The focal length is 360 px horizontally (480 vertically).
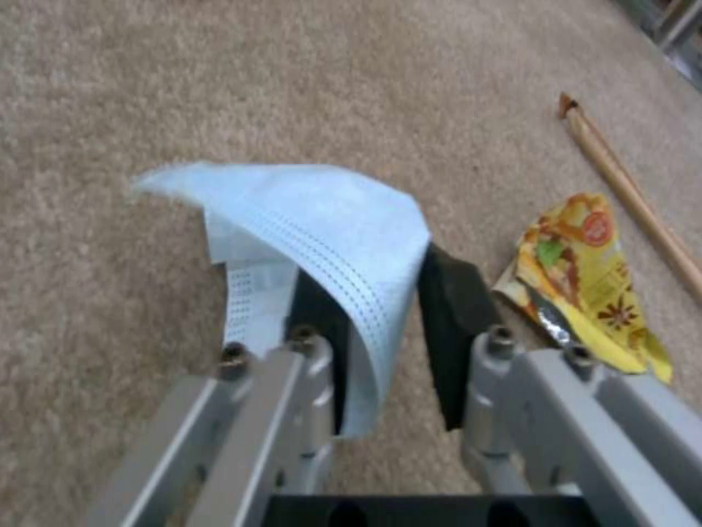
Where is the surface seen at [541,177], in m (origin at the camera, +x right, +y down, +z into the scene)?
(0.165, -0.056, 0.306)

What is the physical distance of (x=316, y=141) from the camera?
0.209 m

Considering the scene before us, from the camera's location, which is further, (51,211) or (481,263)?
(481,263)

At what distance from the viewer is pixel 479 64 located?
0.362m

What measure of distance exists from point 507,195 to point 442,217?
7.8 cm

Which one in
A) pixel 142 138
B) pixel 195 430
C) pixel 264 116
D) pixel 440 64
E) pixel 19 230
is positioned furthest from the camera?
pixel 440 64

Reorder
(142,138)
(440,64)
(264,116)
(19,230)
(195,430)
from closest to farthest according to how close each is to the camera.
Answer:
(195,430) < (19,230) < (142,138) < (264,116) < (440,64)

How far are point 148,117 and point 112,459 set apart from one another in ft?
0.387

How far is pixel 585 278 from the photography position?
0.725ft

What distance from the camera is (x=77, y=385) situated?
0.114 metres

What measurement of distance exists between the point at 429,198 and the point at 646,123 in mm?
516

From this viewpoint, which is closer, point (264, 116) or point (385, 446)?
point (385, 446)

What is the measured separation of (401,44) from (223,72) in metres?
0.168

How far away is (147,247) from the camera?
0.142m

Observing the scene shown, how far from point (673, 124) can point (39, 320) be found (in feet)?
2.733

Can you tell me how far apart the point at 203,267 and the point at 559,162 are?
1.077ft

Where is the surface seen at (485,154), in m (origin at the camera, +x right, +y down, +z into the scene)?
(0.108, -0.066, 0.284)

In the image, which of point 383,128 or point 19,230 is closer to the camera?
point 19,230

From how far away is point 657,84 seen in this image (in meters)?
0.699

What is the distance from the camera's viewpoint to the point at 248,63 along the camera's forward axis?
0.216 meters

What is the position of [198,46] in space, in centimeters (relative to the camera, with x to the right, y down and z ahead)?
(-8.9, -9.5, 20.5)

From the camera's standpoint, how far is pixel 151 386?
122mm

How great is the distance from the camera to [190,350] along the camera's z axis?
0.433ft
